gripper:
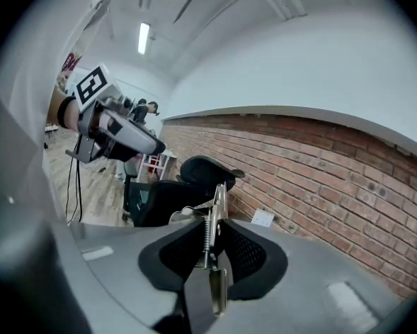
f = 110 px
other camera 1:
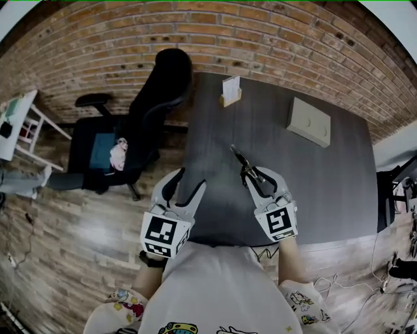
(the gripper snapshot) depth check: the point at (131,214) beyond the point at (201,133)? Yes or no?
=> No.
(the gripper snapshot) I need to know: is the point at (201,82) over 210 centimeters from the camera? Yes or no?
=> No.
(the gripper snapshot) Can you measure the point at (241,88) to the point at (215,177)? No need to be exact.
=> 74 centimeters.
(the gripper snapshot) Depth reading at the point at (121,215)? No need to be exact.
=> 99 centimeters.
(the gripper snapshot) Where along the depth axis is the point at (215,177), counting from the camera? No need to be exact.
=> 47 centimeters.
